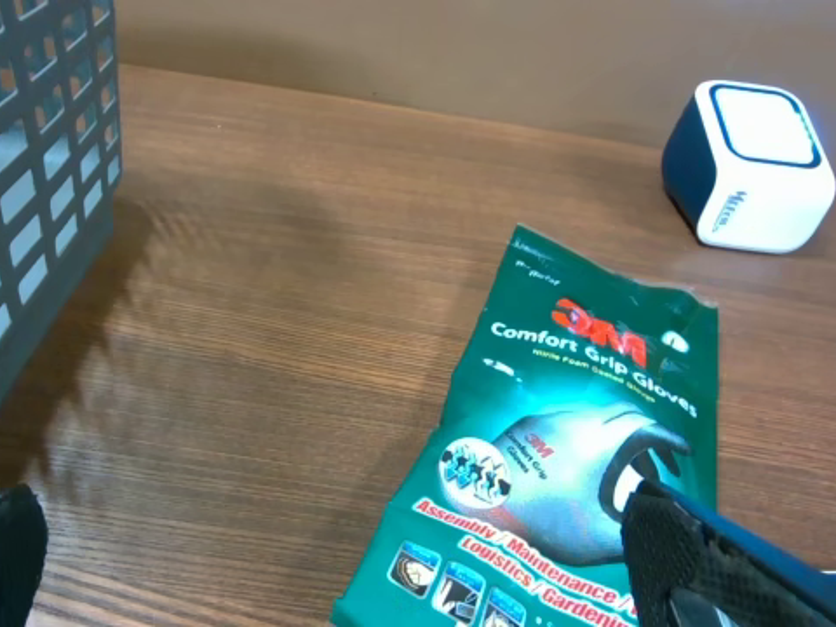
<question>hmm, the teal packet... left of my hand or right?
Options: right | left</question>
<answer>right</answer>
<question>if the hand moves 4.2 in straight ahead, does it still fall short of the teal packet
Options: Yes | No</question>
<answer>Yes</answer>
